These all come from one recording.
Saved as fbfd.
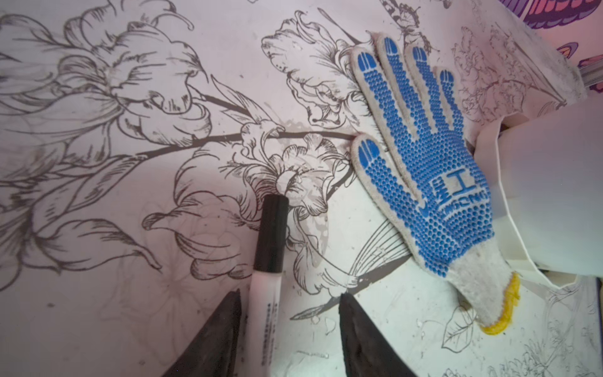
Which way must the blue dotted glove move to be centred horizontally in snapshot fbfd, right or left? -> left
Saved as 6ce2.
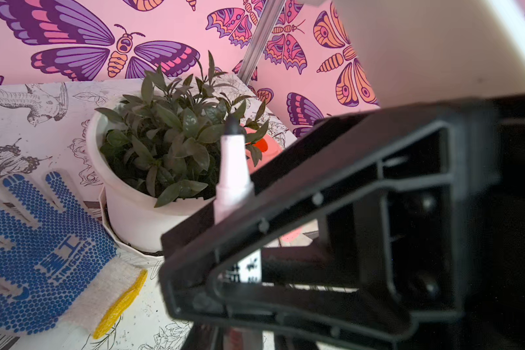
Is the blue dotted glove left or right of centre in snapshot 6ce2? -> left
